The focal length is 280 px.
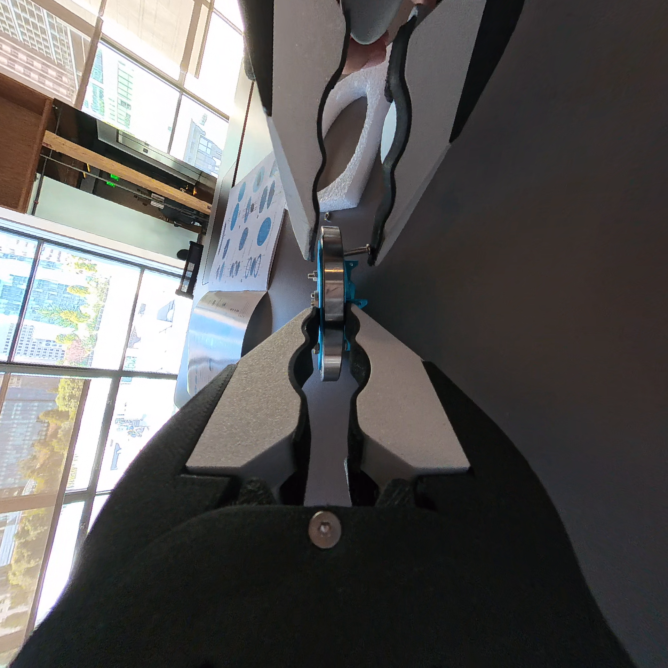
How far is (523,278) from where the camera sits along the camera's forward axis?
12.6cm

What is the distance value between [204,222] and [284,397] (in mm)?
3475

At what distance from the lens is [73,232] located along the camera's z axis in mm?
2395

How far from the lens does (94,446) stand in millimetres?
2850

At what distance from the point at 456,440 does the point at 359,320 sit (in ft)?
0.204

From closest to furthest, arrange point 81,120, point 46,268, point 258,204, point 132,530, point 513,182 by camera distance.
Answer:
point 132,530
point 513,182
point 258,204
point 46,268
point 81,120

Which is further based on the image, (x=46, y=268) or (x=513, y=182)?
(x=46, y=268)

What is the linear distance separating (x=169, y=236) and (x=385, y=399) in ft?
13.090

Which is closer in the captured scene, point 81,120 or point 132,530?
point 132,530

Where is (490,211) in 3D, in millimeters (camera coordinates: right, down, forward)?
(80, -63, 143)

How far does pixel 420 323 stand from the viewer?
0.164 meters

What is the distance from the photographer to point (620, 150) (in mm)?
107

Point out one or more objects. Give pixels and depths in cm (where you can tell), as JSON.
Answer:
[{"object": "white foam block", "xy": [347, 144], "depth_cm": 26.1}, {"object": "dark grey table", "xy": [542, 253], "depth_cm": 12.2}, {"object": "thick steel ring", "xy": [332, 300]}, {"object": "open booklet", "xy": [249, 238], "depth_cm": 43.0}]

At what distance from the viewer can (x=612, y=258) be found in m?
0.104

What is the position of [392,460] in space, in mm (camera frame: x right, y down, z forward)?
(14, 30, 66)

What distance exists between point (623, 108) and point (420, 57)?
82 mm

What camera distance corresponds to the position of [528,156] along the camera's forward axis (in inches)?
5.25

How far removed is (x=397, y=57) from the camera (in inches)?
4.18
